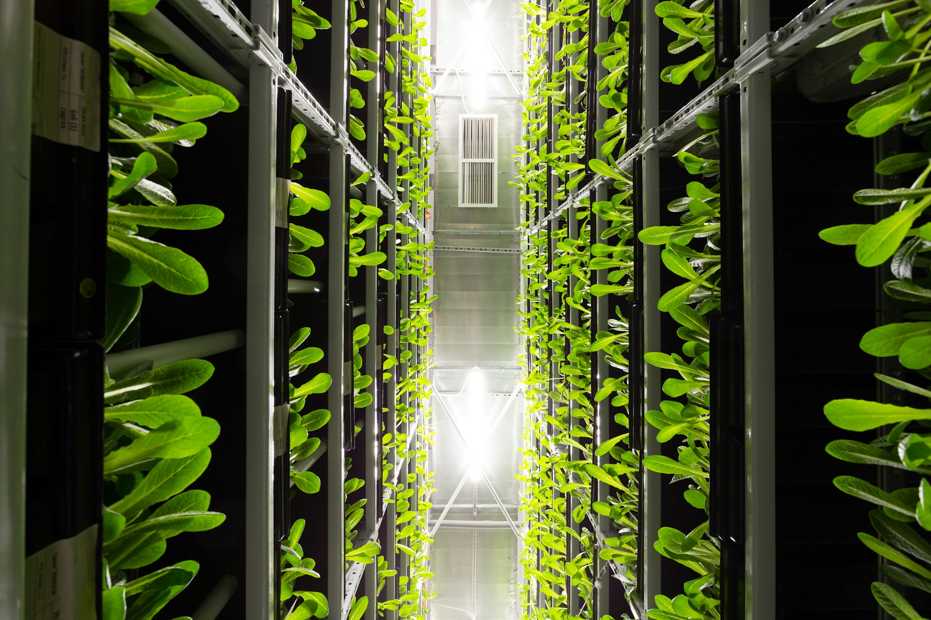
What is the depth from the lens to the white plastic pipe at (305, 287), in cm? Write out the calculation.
Edge pixels: (287, 285), (323, 285)
Actual size across the view: about 11.6 cm
Size in pixels = 323 - 287 = 36 px
Focal length: about 480 px
Depth = focal length * actual size / size in pixels = 480 * 11.6 / 36 = 154.7 cm
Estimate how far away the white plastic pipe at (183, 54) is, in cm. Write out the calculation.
Edge pixels: (129, 13), (245, 104)
Actual size across the view: about 27.2 cm
Size in pixels = sqrt((245 - 129)^2 + (104 - 13)^2) = 147 px
Depth = focal length * actual size / size in pixels = 480 * 27.2 / 147 = 88.8 cm
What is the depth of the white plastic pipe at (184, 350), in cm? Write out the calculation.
Edge pixels: (106, 366), (245, 336)
Actual size across the view: about 26.9 cm
Size in pixels = sqrt((245 - 106)^2 + (366 - 336)^2) = 142 px
Depth = focal length * actual size / size in pixels = 480 * 26.9 / 142 = 90.9 cm
